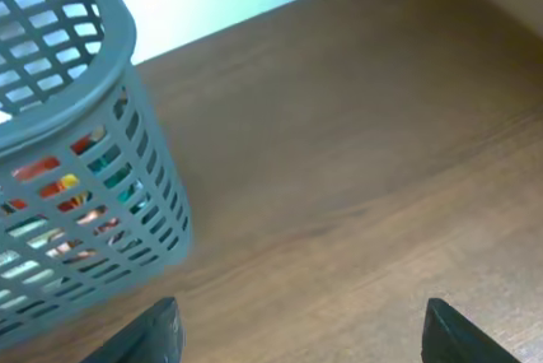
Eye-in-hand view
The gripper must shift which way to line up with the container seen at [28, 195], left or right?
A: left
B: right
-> A
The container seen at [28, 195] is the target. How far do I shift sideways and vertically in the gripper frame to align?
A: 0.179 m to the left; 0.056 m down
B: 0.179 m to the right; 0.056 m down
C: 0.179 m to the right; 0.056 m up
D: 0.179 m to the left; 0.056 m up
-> A
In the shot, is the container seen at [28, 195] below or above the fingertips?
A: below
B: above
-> B
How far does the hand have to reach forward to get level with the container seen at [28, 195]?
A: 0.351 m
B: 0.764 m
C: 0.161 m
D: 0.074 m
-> C
